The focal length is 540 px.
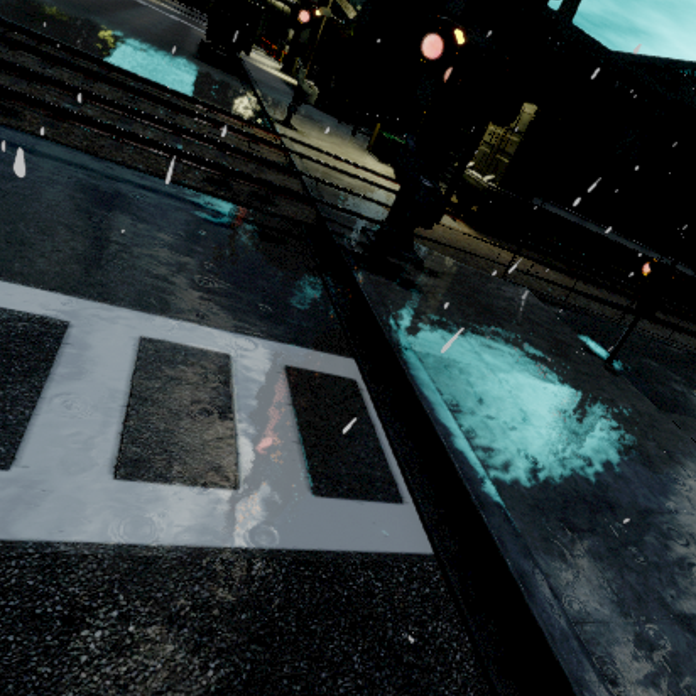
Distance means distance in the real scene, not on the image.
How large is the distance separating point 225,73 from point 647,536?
29.9m

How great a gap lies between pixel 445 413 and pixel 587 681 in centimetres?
280

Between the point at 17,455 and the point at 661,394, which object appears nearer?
the point at 17,455

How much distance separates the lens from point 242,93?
24.3m

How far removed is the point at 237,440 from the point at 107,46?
20.3m

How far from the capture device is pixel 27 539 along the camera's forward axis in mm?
3334

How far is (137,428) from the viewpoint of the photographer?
14.3 feet

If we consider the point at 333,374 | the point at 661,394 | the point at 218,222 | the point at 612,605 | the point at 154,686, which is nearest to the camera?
the point at 154,686

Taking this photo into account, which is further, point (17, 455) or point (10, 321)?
point (10, 321)

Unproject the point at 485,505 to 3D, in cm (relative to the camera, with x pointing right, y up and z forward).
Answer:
(121, -135, 458)

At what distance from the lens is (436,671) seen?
3.44 meters

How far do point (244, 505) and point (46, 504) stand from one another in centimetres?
118

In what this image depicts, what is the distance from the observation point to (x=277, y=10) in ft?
244

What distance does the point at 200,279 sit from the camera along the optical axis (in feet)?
22.7

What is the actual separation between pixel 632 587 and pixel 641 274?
22.4 feet

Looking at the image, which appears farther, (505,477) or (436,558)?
(505,477)

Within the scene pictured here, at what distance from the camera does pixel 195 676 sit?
2.98 m

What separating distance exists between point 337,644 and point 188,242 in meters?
5.86

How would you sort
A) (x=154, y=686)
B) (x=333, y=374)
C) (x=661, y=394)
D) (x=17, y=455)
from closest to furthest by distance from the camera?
1. (x=154, y=686)
2. (x=17, y=455)
3. (x=333, y=374)
4. (x=661, y=394)

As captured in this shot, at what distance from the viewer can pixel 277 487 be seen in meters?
4.34

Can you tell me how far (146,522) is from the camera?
12.1 ft

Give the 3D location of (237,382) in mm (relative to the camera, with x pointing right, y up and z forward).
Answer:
(-1002, -317, 5344)

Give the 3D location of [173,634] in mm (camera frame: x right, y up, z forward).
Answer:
(-905, -1530, 3131)
